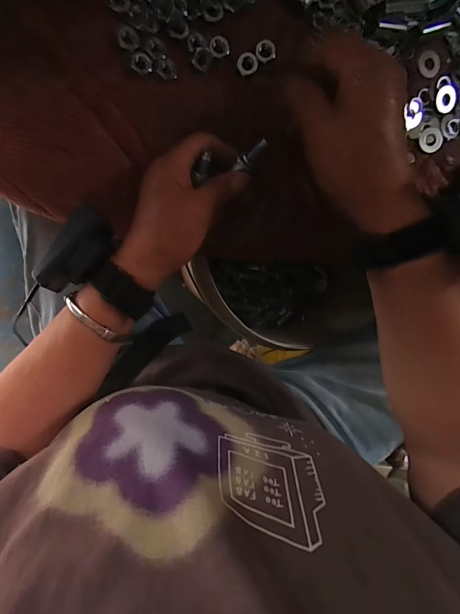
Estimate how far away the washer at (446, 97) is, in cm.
29.4
